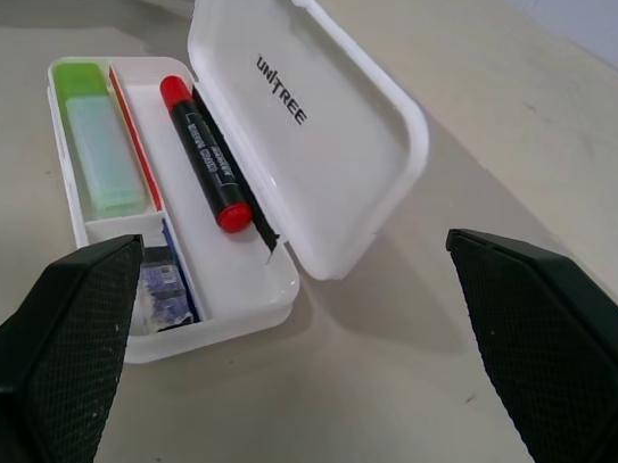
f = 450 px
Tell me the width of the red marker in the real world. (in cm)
1.6
